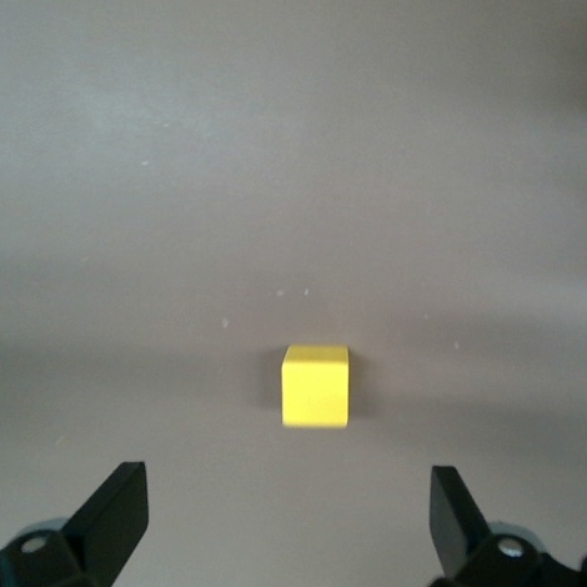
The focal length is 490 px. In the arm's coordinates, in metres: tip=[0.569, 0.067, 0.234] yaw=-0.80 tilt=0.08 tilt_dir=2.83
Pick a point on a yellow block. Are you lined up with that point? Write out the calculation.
Yellow block: at (315, 374)
Where the gripper would land: (329, 329)
Error right in the image ≈ -0.008 m
Error up in the image ≈ -0.024 m
Image right, in the arm's axes = (cos(yaw), sin(yaw)) = (cos(-0.80), sin(-0.80)) = (0.697, -0.717)
Image up, in the arm's axes = (-sin(yaw), cos(yaw)) = (0.717, 0.697)
Move = error right × image right + error up × image up = -0.008 × (0.697, -0.717) + (-0.024) × (0.717, 0.697) = (-0.023, -0.011) m
Target = tip + move = (0.569, 0.067) + (-0.023, -0.011) = (0.546, 0.056) m
Distance to move = √((-0.023)² + (-0.011)²) = 0.025 m
Lined up (within 0.02 m)? 0.025 ≥ 0.02, so no
